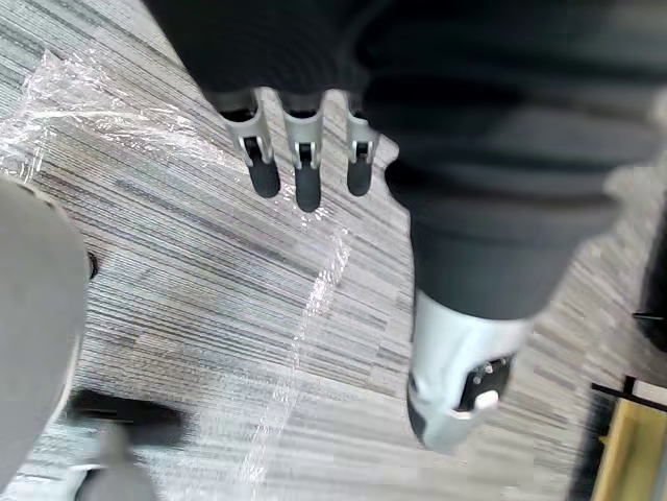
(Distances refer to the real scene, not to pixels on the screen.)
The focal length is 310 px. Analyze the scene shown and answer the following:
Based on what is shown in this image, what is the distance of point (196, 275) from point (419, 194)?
1.800 feet

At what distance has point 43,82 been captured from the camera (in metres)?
0.423

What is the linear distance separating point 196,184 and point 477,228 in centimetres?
55.4

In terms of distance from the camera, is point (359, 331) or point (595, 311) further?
point (595, 311)

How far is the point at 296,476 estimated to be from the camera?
65.5 centimetres

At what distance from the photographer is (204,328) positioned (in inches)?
21.58

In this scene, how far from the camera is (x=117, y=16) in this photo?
0.460 metres

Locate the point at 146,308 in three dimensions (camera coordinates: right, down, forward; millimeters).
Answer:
(-313, 78, 502)

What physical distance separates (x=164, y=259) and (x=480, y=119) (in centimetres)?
55.9

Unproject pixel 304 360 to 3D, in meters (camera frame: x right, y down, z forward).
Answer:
(-0.078, 0.207, 0.647)

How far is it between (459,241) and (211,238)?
1.798 feet

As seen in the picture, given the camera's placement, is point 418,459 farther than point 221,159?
Yes

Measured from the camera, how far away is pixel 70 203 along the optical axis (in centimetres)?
44.8

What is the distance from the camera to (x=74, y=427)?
467 millimetres

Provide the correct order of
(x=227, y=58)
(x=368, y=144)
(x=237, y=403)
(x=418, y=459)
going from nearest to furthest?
(x=227, y=58) → (x=368, y=144) → (x=237, y=403) → (x=418, y=459)

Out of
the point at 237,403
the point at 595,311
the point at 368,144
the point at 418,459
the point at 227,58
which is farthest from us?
the point at 595,311

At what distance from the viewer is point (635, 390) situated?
1272 millimetres

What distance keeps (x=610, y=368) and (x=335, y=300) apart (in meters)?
1.267

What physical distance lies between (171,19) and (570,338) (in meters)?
1.346

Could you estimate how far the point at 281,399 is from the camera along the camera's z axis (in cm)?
62.7

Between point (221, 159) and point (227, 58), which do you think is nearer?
point (227, 58)

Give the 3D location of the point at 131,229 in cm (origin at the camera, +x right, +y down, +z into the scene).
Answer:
(-32.4, -4.7, 48.5)

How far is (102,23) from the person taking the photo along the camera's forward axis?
45.2 cm
